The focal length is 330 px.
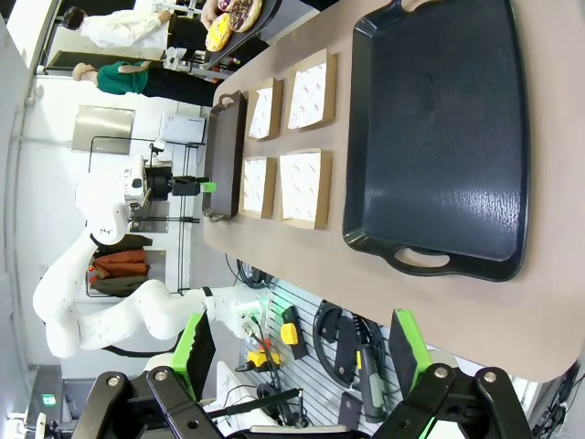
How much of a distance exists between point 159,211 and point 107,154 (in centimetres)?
98.0

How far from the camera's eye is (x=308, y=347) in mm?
881

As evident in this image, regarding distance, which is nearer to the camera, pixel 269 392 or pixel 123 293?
pixel 269 392

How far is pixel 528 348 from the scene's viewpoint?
0.932 feet

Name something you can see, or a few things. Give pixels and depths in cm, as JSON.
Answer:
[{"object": "large black tray", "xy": [439, 136], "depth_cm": 39.1}]

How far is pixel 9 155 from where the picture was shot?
8.636 ft

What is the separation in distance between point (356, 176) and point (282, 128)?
298mm

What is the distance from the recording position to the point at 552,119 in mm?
264

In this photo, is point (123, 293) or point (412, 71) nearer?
point (412, 71)

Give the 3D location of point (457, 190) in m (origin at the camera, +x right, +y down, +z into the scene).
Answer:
(0.201, -0.045, 0.371)

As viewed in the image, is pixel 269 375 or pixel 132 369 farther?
pixel 132 369

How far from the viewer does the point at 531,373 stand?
276 mm

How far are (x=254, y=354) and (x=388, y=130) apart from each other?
0.813 metres

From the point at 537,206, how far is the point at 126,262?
4014mm

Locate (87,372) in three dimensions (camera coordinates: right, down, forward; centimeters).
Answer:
(-262.4, 184.7, 337.7)

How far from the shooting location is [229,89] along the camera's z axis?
1048 mm

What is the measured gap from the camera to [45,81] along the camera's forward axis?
9.469 feet

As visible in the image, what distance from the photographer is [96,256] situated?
11.214 ft
